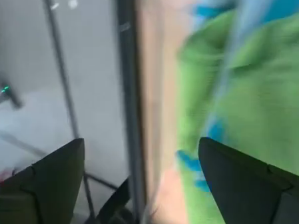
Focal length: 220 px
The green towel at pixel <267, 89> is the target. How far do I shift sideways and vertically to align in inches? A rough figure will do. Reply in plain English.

3 inches to the right and 1 inch up in the gripper frame.

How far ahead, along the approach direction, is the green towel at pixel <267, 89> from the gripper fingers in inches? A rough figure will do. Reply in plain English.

1 inch.

